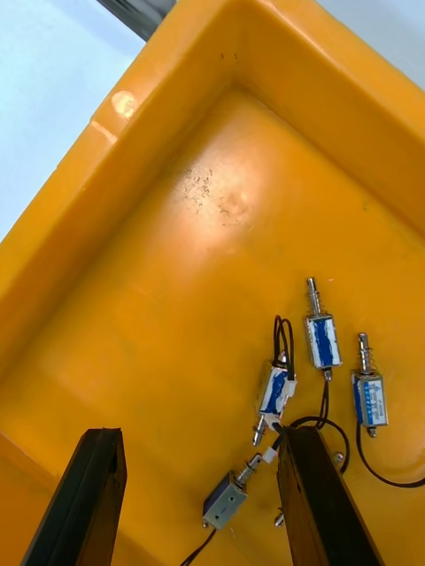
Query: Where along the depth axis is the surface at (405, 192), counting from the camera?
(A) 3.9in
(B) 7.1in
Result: (B)
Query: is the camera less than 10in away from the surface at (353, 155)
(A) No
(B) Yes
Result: (B)
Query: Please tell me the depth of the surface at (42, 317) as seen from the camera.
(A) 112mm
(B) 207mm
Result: (B)
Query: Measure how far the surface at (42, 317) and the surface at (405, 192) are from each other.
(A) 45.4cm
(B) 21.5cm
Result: (B)
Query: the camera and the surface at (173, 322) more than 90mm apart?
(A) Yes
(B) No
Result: (A)
